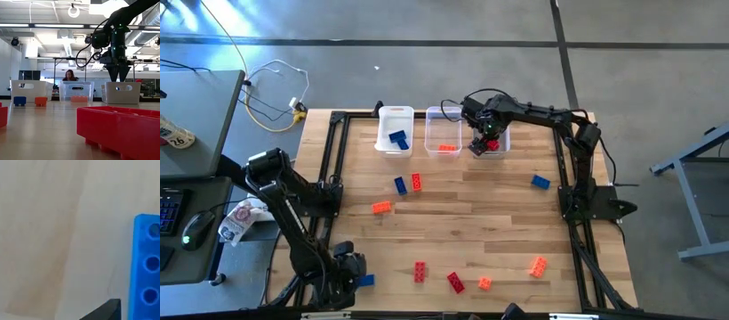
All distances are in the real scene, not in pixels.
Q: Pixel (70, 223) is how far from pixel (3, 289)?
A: About 5.0 cm.
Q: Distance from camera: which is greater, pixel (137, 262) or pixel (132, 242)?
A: Pixel (132, 242).
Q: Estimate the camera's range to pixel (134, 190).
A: About 14.9 cm.
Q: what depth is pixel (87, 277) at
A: About 15.0 cm.
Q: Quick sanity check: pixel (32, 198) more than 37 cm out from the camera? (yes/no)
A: No.
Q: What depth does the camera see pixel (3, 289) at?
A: About 15.3 cm.
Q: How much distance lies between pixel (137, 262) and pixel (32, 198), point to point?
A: About 6.6 cm.
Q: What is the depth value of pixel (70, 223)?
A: About 15.1 cm.
